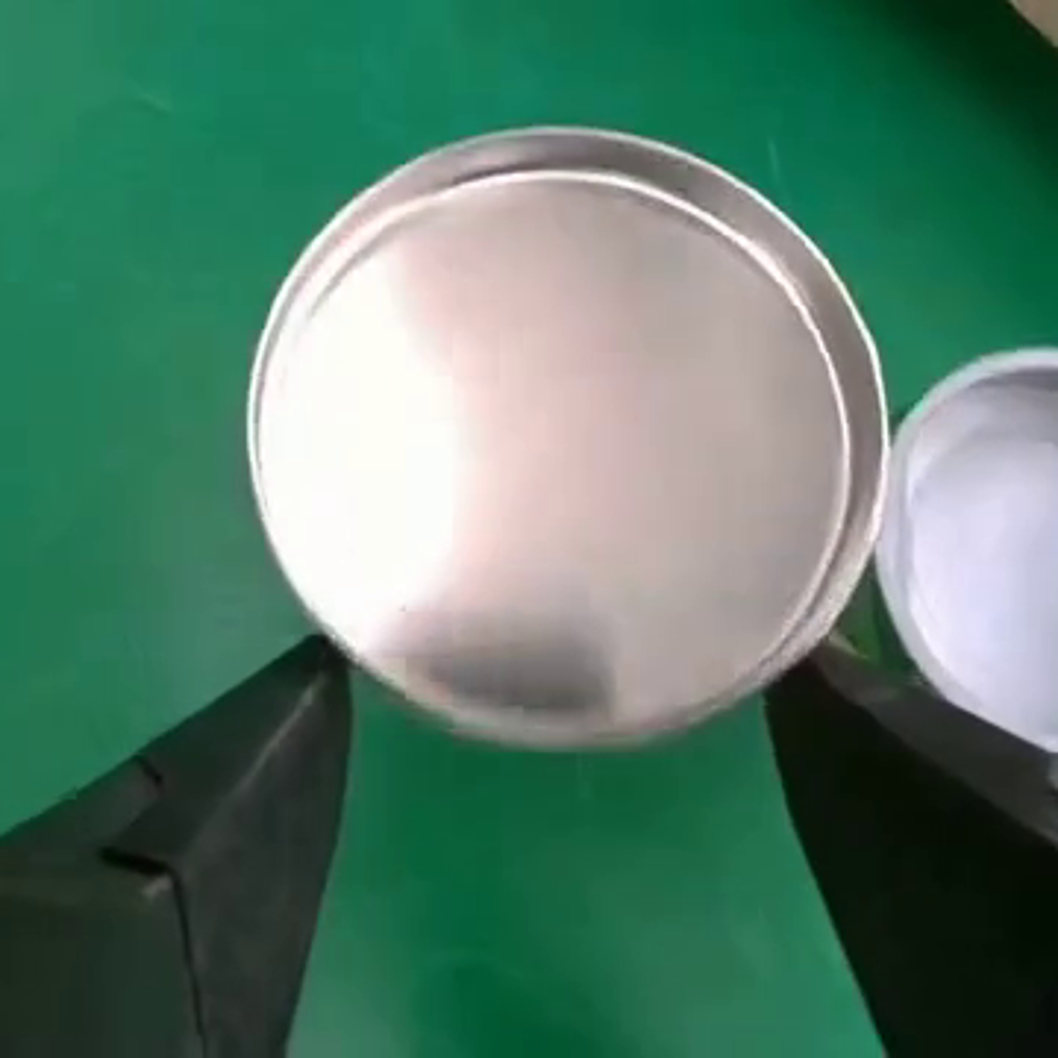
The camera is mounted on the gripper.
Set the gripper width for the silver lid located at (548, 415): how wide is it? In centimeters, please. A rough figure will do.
6 cm.

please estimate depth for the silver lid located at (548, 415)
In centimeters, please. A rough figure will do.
11 cm.

